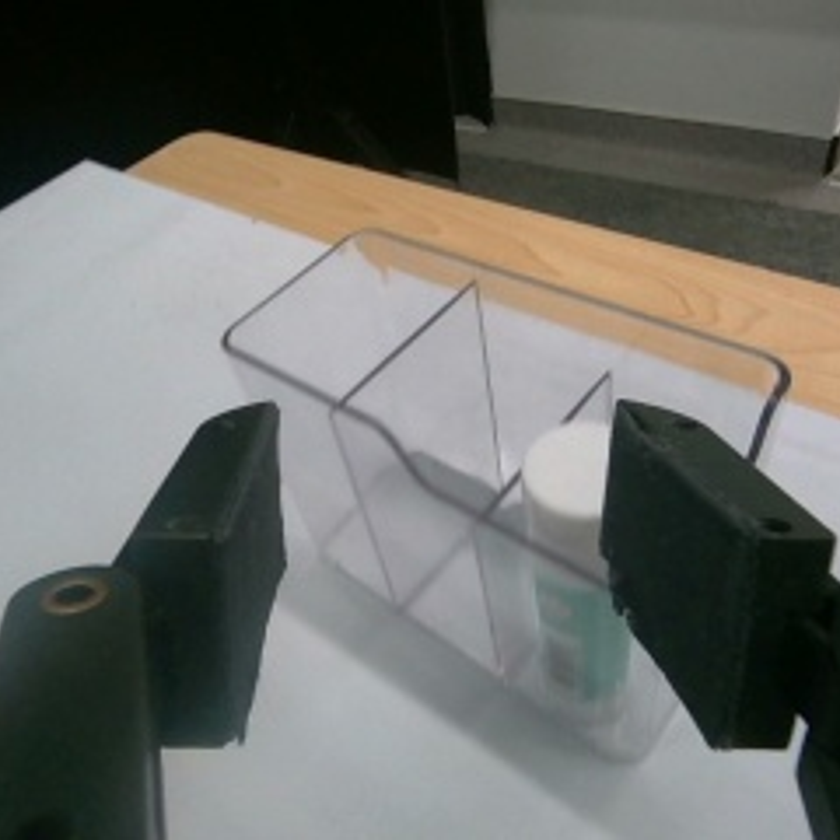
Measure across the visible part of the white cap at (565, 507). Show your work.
True size ≈ 2.7 cm
Edge pixels: (565, 428), (565, 554)
Size in the image = 554 − 428 = 126 px
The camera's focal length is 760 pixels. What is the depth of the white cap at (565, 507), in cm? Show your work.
Distance = focal length × true size / size in the image = 760 × 2.7 / 126 = 16.3 cm
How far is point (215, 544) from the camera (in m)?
0.072
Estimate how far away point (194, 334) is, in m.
0.385
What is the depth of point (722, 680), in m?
0.075
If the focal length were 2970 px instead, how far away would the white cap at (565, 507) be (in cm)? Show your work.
Distance = focal length × true size / size in the image = 2970 × 2.7 / 126 = 63.6 cm
